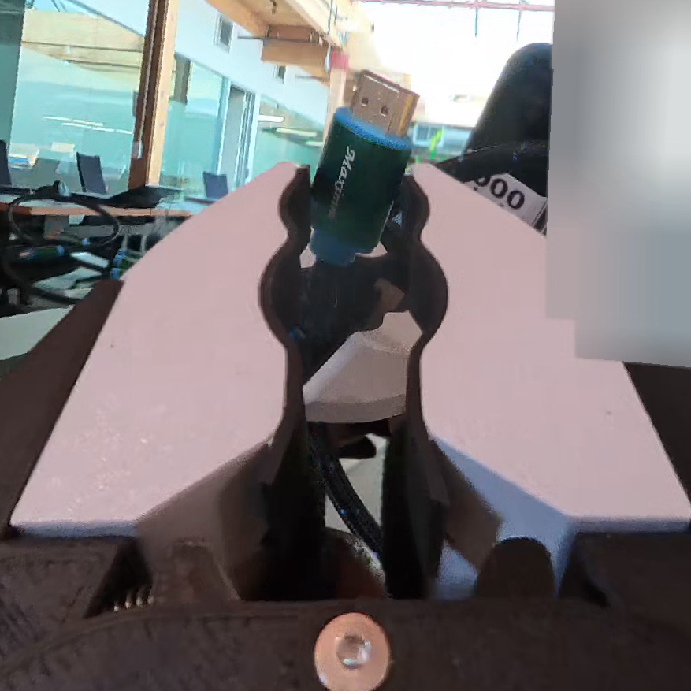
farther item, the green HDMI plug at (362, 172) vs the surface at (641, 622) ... The green HDMI plug at (362, 172)
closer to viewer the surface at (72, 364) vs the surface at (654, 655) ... The surface at (654, 655)
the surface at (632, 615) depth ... 6.1 cm
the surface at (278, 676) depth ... 5.5 cm
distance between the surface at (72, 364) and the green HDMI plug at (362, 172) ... 6.9 cm
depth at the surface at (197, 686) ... 5.4 cm
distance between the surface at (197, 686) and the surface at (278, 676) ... 0.6 cm
